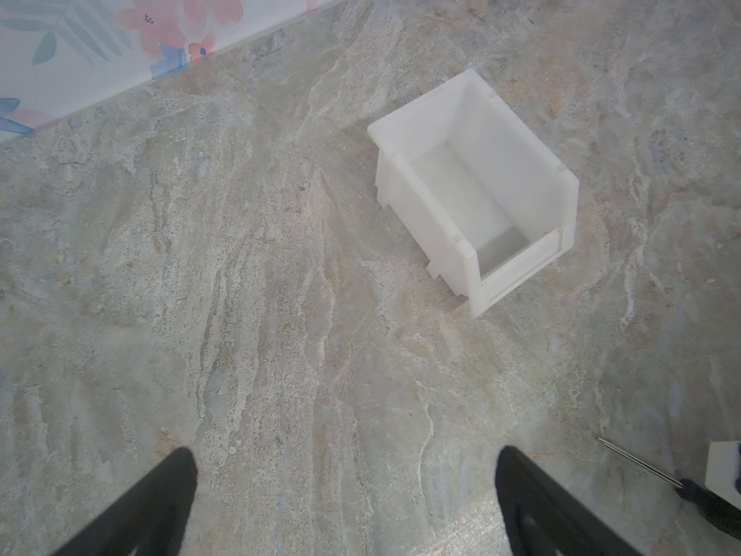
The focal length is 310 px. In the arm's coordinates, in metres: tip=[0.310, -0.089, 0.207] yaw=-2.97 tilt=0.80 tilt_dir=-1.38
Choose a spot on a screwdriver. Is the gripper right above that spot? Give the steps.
Screwdriver: pixel (709, 502)
Where the gripper would land: (353, 415)
Gap right in the picture ≈ 0.288 m
Gap up in the picture ≈ -0.062 m
Picture right, in the arm's axes = (cos(yaw), sin(yaw)) = (cos(-2.97), sin(-2.97)) = (-0.985, -0.171)
Picture up, in the arm's axes = (-sin(yaw), cos(yaw)) = (0.171, -0.985)
Move = gap right * picture right + gap up * picture up = 0.288 * (-0.985, -0.171) + (-0.062) * (0.171, -0.985) = (-0.294, 0.012) m
New position = tip + move = (0.310, -0.089) + (-0.294, 0.012) = (0.016, -0.077) m
Length of the move = sqrt((-0.294)^2 + 0.012^2) = 0.294 m
Lined up (within 0.02 m)? 0.294 >= 0.02, so no
